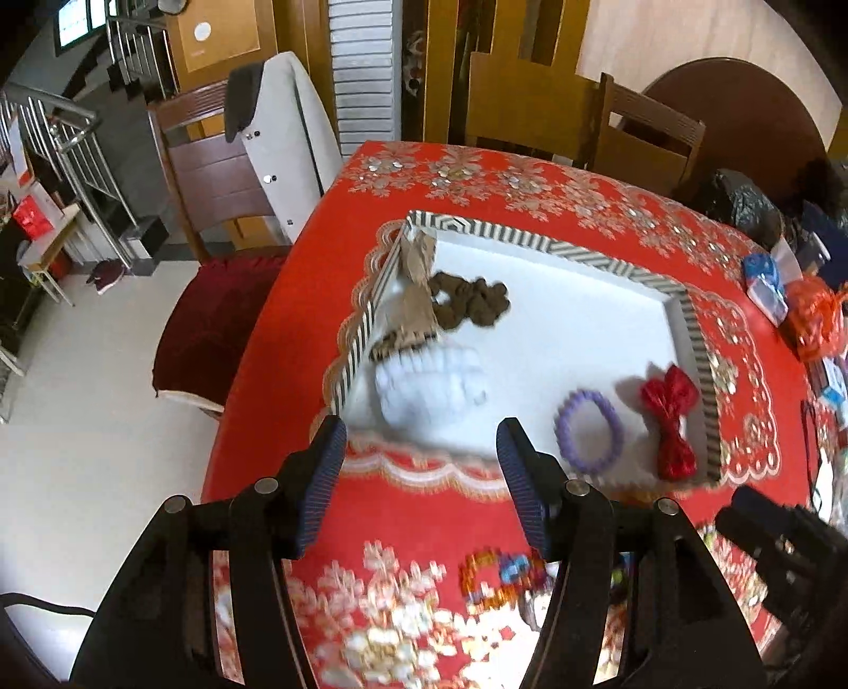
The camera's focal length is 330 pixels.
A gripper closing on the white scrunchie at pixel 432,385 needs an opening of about 5.4 cm.
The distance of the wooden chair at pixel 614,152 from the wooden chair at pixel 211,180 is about 105.8 cm.
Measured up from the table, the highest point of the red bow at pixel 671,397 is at 2.5 cm.
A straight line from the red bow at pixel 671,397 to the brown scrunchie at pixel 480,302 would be 19.6 cm long.
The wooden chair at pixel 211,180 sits 61.3 cm from the camera.
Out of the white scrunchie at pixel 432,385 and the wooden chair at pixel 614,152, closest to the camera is the white scrunchie.
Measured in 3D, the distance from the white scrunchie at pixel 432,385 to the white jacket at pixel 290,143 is 67.2 cm.
